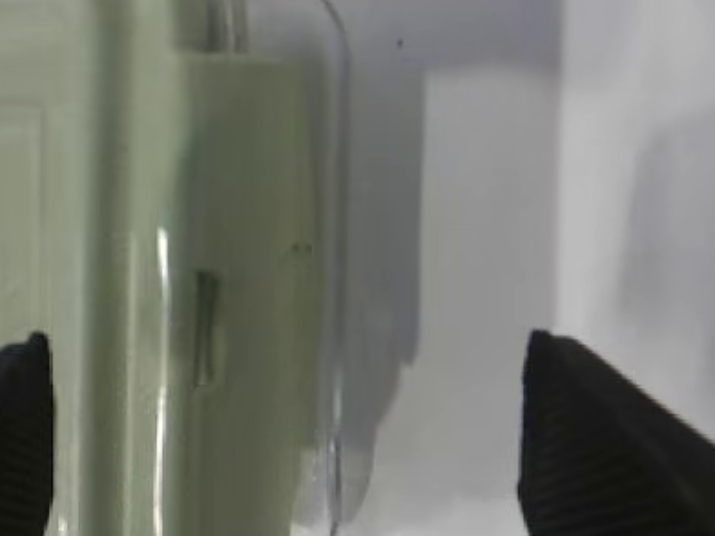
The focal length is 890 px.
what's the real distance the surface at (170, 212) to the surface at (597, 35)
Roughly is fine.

About 3 inches, straight-line.

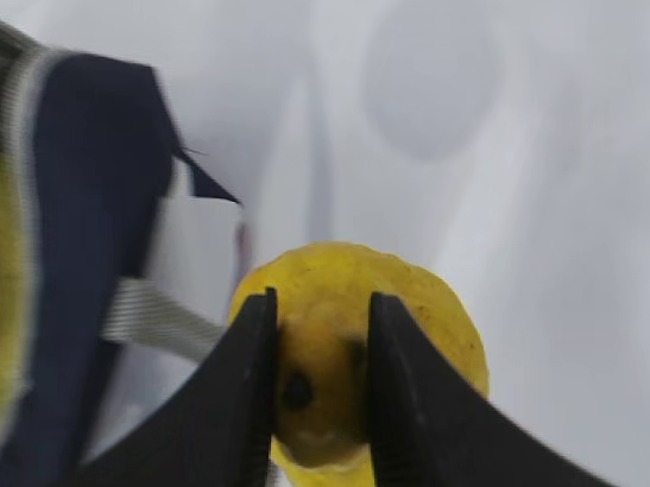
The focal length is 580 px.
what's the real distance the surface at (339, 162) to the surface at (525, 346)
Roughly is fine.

About 6 inches, straight-line.

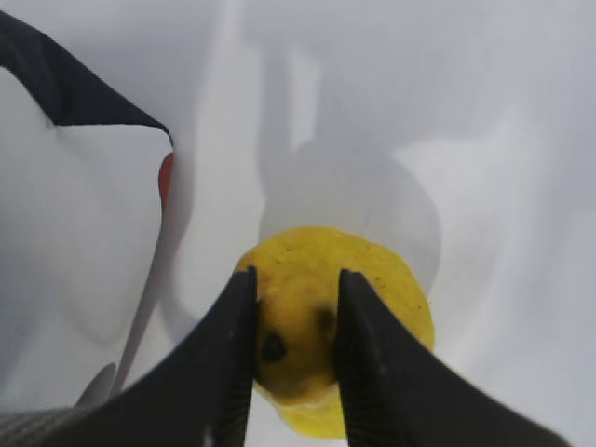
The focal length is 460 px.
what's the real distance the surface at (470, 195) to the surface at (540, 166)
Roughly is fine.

About 1 inch, straight-line.

